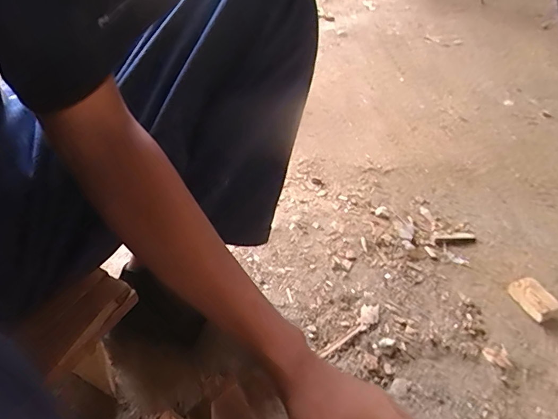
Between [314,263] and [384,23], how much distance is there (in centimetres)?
130.9

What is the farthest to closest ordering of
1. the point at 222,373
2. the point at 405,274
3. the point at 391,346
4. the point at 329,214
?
1. the point at 329,214
2. the point at 405,274
3. the point at 391,346
4. the point at 222,373

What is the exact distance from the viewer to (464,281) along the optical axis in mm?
719

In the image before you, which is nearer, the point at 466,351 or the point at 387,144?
the point at 466,351

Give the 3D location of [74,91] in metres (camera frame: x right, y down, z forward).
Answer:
(-0.172, -0.099, 0.328)

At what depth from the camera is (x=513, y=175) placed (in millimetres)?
965

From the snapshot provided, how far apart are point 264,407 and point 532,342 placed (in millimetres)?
435

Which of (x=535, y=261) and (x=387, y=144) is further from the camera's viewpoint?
(x=387, y=144)

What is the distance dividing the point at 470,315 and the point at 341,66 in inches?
35.77

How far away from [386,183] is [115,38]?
701 millimetres

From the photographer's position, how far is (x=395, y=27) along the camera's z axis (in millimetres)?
1624

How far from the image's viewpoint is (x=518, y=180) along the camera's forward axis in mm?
952

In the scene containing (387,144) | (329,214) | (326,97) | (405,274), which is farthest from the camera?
(326,97)

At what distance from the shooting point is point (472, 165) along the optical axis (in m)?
0.98

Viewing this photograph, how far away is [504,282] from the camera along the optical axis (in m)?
0.72

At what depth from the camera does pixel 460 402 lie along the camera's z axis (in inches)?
22.41

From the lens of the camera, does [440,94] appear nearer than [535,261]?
No

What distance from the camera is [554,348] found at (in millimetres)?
661

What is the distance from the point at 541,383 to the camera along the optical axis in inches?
24.43

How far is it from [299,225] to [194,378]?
1.102 feet

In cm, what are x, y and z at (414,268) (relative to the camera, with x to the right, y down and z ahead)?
(23.4, 10.2, 71.9)

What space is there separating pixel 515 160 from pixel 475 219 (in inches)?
10.19

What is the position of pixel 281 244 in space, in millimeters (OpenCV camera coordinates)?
(4, 62, 726)
